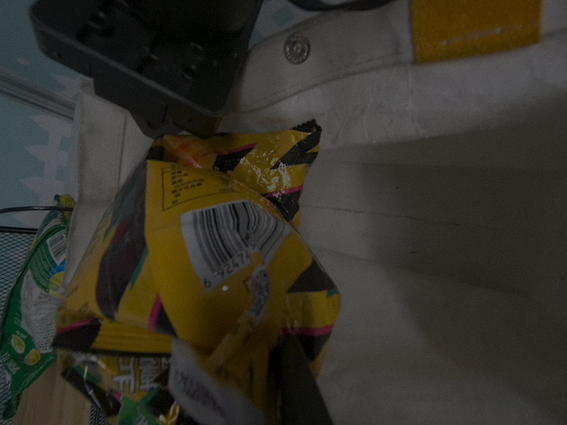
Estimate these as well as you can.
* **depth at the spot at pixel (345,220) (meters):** 0.316
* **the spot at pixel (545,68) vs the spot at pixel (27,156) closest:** spot at pixel (545,68)
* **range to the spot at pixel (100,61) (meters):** 0.084
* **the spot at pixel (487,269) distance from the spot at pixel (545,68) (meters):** 0.205
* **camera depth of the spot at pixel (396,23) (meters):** 0.100
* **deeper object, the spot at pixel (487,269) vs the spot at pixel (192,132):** spot at pixel (487,269)
